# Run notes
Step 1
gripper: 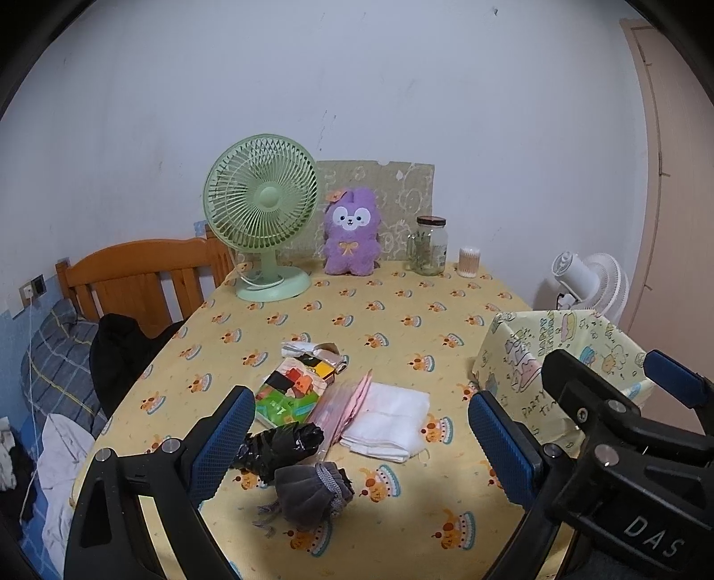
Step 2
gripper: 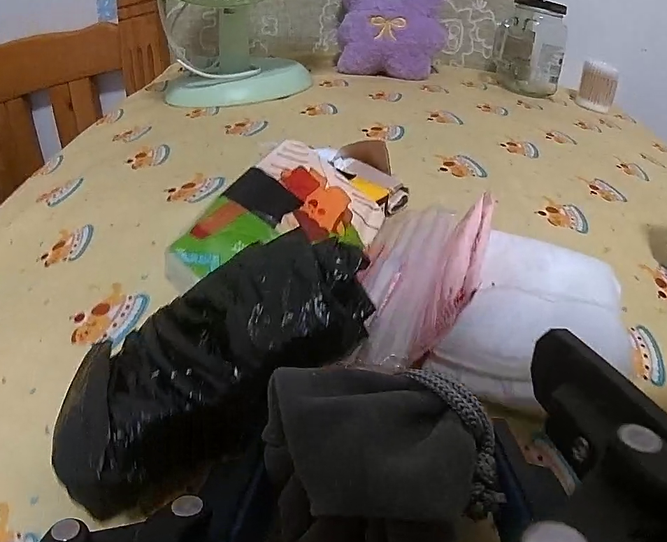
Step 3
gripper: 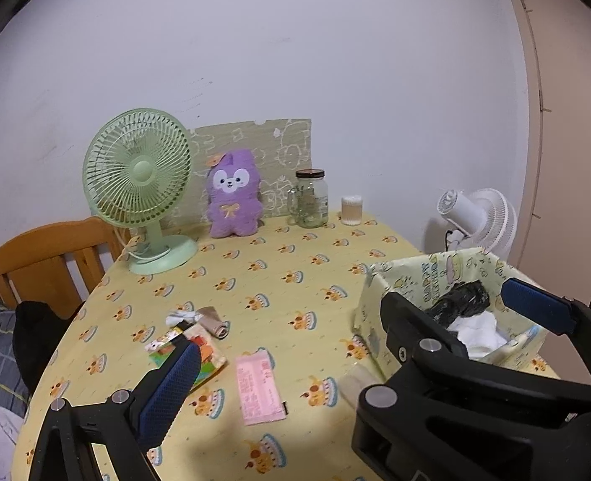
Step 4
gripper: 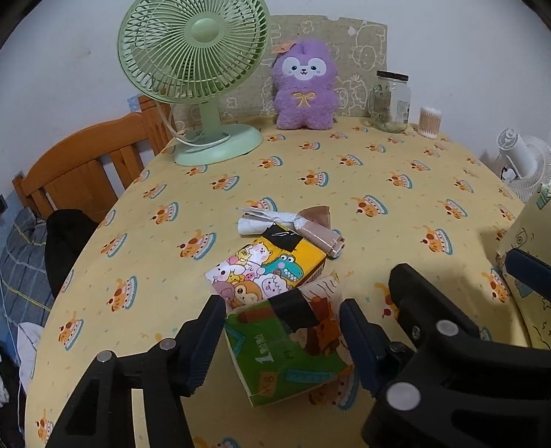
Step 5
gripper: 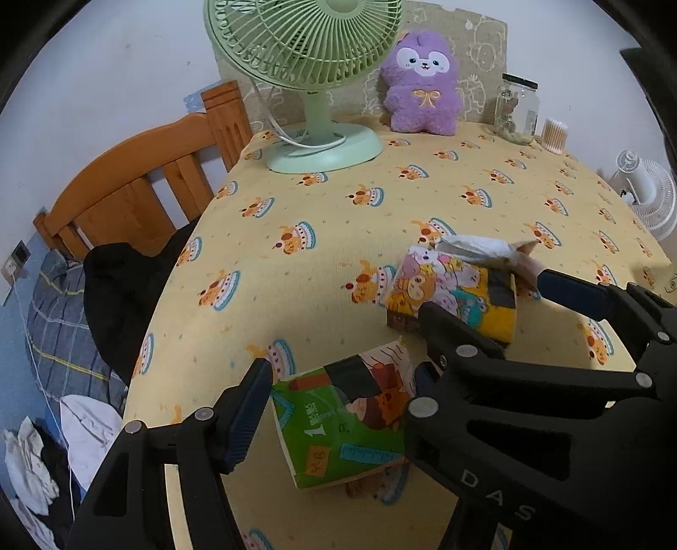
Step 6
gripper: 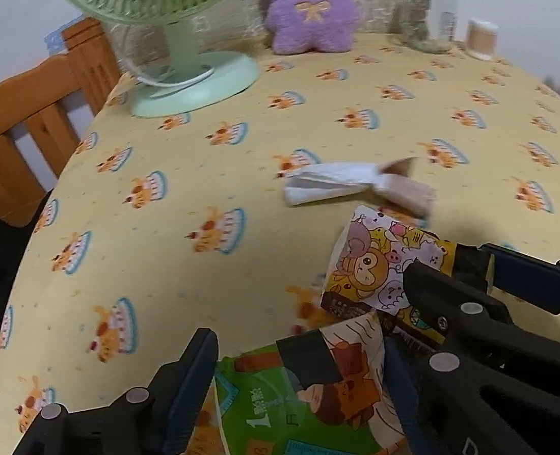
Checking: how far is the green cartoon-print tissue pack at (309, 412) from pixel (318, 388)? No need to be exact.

approximately 1 cm

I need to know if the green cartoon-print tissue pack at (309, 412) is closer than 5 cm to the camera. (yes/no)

no

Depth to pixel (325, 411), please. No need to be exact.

approximately 9 cm

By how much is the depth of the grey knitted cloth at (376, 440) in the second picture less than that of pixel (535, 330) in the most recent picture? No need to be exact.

4 cm

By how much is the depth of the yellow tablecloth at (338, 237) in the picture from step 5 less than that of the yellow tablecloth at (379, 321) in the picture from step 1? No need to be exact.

26 cm

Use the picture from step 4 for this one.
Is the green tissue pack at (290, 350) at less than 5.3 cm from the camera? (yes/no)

no

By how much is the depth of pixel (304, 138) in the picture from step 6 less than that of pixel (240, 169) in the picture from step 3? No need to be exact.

37 cm

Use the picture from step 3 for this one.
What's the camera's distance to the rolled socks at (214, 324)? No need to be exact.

approximately 31 cm

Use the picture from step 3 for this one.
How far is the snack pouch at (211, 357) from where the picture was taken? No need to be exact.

approximately 25 cm

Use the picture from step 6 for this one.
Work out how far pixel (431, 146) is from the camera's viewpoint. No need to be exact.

approximately 23 cm

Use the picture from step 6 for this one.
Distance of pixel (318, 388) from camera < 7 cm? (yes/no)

no

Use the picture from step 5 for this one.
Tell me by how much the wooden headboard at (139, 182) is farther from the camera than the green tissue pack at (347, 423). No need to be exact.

approximately 36 cm

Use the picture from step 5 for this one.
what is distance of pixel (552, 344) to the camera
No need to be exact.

approximately 13 cm

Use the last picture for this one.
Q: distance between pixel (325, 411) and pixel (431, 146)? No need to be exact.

approximately 22 cm

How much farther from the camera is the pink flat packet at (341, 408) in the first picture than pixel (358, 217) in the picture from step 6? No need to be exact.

12 cm

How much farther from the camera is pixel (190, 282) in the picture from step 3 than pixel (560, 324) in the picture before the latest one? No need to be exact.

31 cm

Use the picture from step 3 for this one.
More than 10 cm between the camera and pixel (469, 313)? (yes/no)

yes

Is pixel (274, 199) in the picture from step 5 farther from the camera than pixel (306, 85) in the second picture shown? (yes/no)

no

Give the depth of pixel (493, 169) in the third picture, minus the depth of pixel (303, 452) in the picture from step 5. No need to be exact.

74 cm

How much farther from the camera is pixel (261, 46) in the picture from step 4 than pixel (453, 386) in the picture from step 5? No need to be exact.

21 cm

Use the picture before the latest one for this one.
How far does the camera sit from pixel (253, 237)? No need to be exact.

approximately 23 cm

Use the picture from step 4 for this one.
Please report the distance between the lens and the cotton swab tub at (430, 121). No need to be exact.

approximately 41 cm

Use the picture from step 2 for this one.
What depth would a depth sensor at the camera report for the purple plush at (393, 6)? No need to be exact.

approximately 47 cm

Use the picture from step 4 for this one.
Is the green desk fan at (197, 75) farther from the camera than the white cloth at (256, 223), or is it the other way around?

the green desk fan

